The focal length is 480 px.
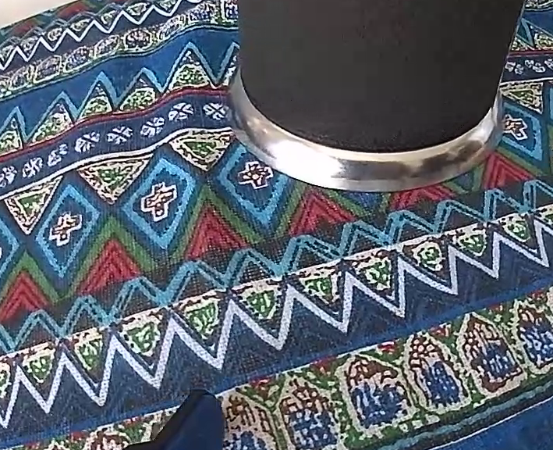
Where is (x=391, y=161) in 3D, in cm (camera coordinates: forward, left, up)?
(16.1, -3.9, 2.2)

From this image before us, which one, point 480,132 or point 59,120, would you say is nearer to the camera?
point 480,132

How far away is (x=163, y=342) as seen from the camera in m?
0.135

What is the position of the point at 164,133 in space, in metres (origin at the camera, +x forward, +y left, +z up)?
(0.190, 0.046, 0.037)

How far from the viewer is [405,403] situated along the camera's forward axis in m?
0.118

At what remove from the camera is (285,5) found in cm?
13.1

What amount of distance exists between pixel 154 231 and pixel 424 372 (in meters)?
0.097

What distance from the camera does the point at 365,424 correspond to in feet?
0.379

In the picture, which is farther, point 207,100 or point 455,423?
point 207,100

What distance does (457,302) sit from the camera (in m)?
0.134

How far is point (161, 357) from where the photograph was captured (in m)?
0.132

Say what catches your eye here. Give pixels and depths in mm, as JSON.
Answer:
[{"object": "patterned tablecloth", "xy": [182, 251], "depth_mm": 154}]

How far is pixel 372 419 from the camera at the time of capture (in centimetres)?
11.6

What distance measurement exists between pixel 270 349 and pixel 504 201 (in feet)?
0.318

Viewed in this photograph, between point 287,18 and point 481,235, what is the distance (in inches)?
3.69

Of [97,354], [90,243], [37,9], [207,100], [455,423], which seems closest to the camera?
[455,423]

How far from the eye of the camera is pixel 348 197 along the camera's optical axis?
163mm

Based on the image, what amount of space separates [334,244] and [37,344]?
0.335 ft
